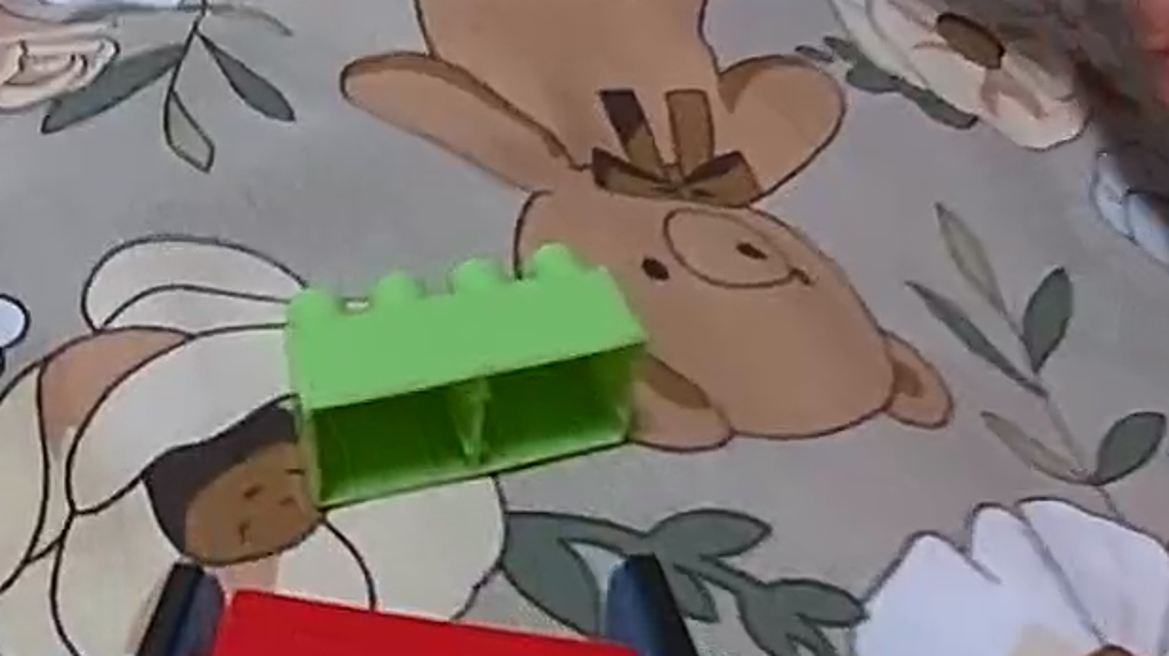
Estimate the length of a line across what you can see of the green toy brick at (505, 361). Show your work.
Physical size ≈ 4.5 cm
Endpoints: (293, 403), (644, 335)
Size in pixels = √((644 - 293)² + (403 - 335)²) = 358 px
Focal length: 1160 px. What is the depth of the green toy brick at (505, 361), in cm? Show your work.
Depth = focal length · physical size / size in pixels = 1160 · 4.5 / 358 = 14.6 cm
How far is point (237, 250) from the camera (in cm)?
17.7
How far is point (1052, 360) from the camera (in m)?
0.196
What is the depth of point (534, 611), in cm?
14.1
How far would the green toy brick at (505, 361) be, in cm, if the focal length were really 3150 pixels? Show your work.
Depth = focal length · physical size / size in pixels = 3150 · 4.5 / 358 = 39.6 cm
